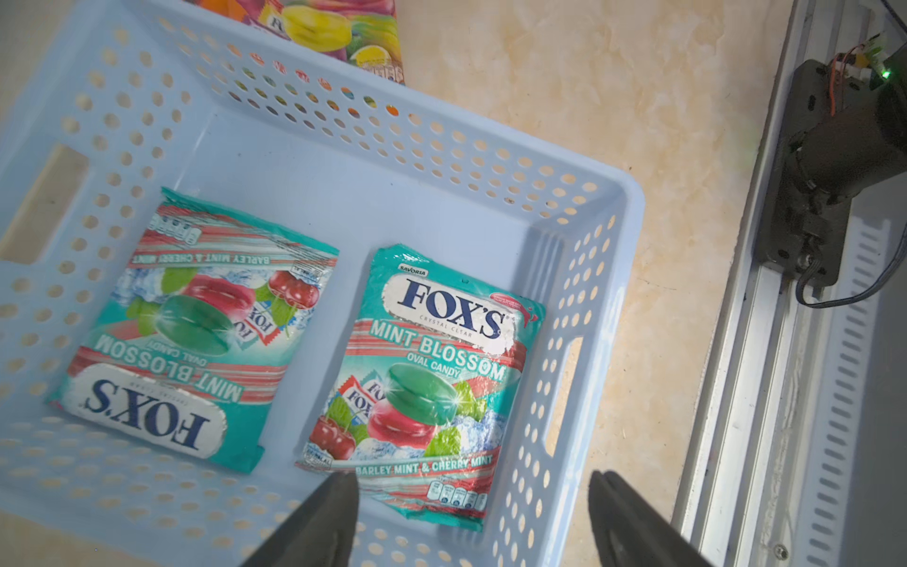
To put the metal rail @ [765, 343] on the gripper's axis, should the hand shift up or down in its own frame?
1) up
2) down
2)
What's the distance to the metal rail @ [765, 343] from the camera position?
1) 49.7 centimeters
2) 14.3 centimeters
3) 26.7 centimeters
3)
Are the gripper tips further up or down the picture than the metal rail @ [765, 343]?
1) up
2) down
2)
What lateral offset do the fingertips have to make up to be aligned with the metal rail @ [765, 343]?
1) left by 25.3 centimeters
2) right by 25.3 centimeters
2)
